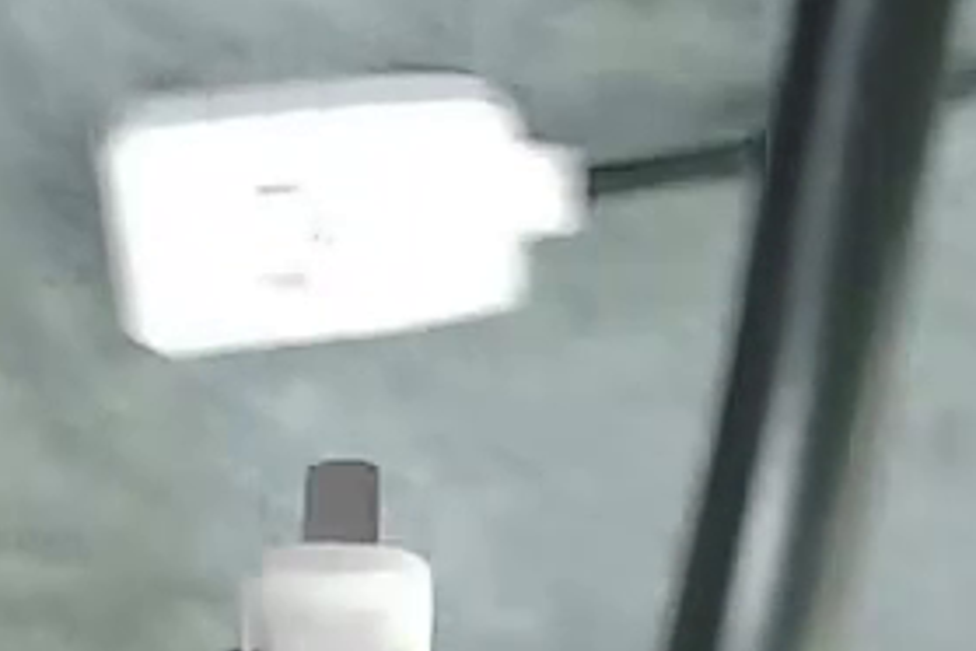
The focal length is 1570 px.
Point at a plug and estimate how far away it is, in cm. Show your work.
Pixel: (355, 208)
Edges: (332, 82), (357, 333)
Apparent span = √((357 - 332)² + (333 - 82)²) = 252 px
Real span ≈ 3.2 cm
Distance = focal length · real span / apparent span = 1570 · 3.2 / 252 = 19.9 cm
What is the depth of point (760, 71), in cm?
21.0
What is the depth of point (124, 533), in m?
0.246
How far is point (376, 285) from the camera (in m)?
0.200
